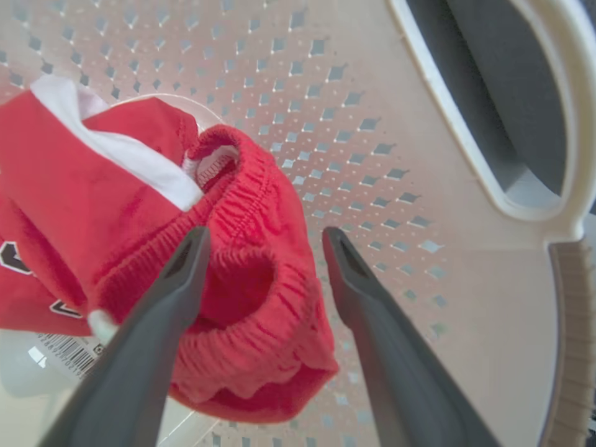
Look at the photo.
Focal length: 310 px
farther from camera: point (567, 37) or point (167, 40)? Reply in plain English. The farther one is point (167, 40).
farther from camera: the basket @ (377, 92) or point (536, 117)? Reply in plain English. The farther one is point (536, 117).
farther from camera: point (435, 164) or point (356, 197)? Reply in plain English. The farther one is point (356, 197).
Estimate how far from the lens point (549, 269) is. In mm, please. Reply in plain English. The depth is 105 mm.
